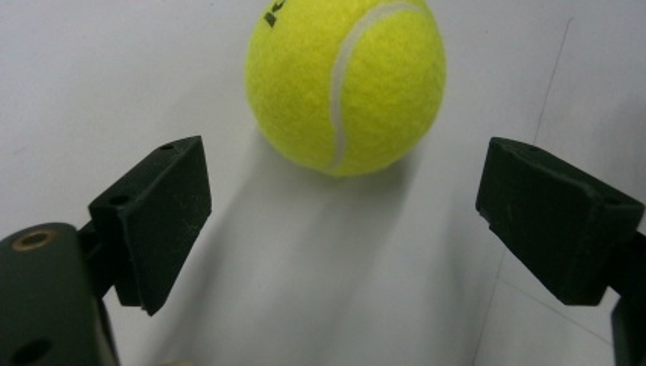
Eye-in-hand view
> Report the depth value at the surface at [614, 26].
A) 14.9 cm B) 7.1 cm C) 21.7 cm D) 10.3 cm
C)
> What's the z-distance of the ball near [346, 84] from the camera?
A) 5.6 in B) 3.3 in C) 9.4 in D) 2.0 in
B)
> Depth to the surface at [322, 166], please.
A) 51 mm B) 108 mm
B)
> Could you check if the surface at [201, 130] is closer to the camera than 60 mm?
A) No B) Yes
A)
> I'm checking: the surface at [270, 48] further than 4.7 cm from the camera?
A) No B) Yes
B)
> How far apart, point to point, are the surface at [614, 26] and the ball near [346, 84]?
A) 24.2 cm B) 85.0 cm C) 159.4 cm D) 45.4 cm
A)
